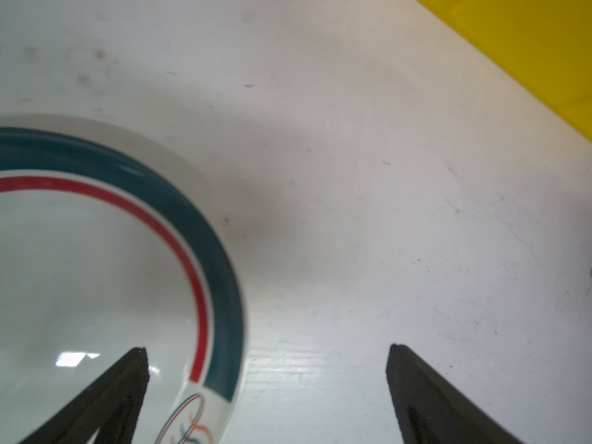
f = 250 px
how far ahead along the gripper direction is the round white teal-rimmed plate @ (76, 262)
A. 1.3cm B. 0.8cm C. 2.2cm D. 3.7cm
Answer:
D
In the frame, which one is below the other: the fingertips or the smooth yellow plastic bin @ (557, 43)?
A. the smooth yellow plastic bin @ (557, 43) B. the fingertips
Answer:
B
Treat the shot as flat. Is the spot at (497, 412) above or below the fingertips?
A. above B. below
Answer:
B
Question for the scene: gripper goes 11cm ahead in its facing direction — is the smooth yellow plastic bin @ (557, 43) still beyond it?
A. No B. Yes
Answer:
B
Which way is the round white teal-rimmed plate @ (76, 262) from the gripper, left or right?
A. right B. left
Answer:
B
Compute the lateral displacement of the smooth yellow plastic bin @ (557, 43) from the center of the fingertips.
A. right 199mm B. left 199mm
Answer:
A
